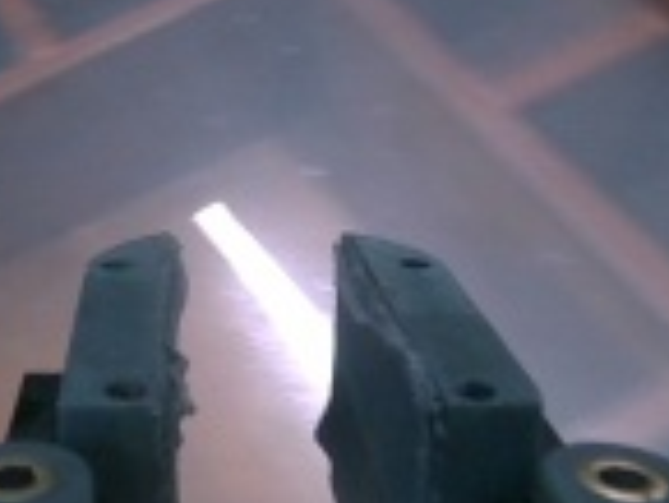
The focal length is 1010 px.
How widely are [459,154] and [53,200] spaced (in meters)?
0.096

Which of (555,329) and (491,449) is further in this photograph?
(555,329)

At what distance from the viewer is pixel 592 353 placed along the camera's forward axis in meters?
0.210

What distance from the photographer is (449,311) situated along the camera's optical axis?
9.2 cm

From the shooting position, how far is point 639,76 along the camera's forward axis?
252 mm

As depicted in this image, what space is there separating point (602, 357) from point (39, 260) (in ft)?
0.400

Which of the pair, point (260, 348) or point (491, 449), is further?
point (260, 348)

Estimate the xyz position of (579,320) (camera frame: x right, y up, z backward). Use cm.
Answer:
(4.8, -1.4, -21.4)

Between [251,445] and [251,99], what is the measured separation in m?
0.094

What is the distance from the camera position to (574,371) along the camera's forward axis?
208mm

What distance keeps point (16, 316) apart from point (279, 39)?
10.3 cm

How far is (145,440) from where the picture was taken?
75mm

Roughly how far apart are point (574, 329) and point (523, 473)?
0.138 metres

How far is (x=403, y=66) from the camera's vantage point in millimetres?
258

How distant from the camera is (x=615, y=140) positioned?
0.242 meters

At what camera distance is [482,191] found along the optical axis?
23.4cm

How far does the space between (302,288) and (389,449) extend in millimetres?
132

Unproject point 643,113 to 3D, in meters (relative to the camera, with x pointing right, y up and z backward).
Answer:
(0.070, 0.032, -0.246)

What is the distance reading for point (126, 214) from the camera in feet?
0.762

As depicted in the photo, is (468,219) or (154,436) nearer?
(154,436)

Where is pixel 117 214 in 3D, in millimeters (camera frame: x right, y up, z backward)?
(-52, 9, -232)
